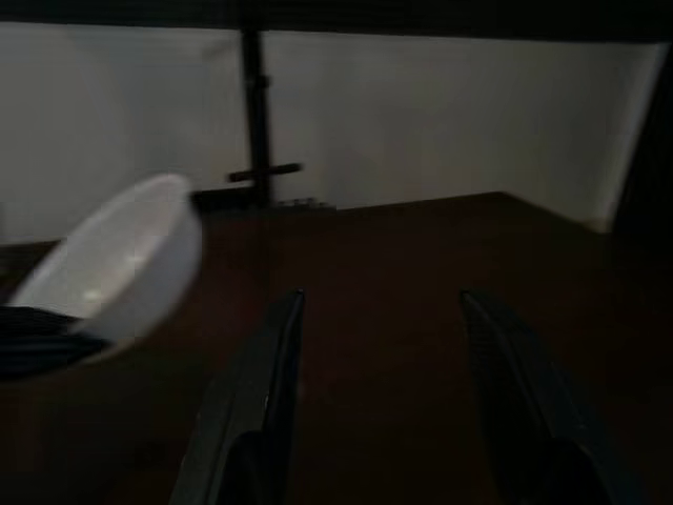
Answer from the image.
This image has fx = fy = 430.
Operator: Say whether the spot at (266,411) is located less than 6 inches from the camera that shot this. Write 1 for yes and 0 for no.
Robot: 1
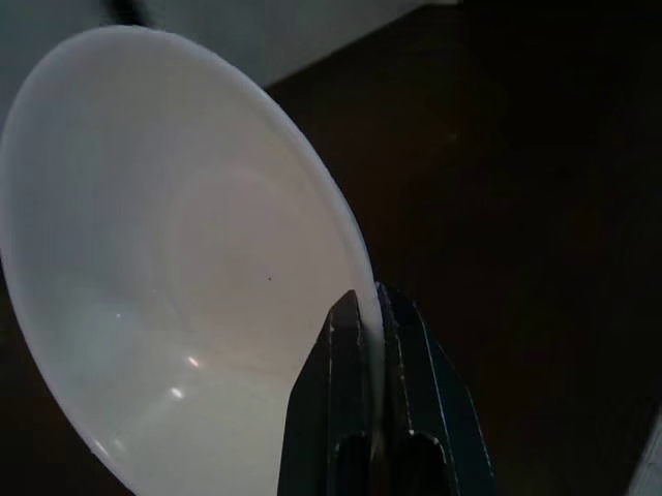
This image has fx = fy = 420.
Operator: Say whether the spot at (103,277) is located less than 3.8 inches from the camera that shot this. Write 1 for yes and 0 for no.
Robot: 0
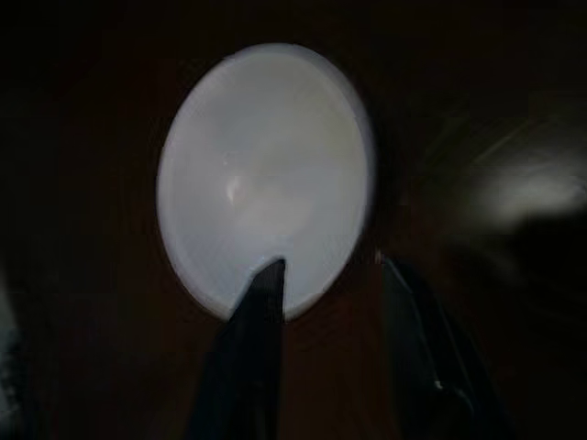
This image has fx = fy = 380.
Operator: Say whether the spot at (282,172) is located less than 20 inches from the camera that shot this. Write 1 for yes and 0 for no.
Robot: 1
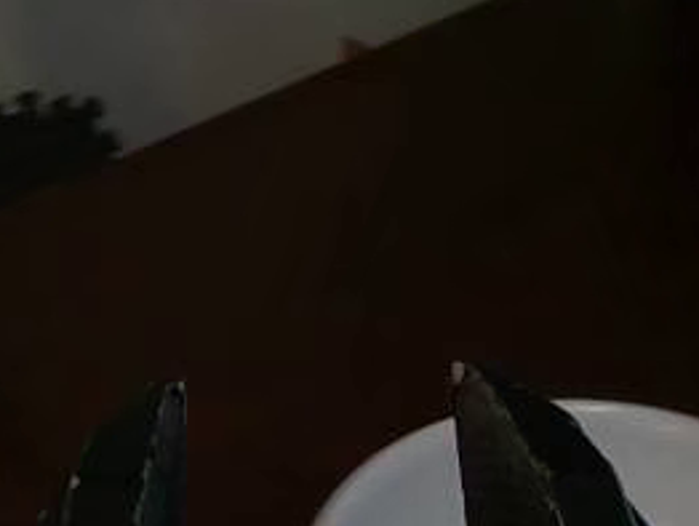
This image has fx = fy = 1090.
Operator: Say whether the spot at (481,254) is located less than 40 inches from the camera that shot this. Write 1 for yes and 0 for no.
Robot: 1
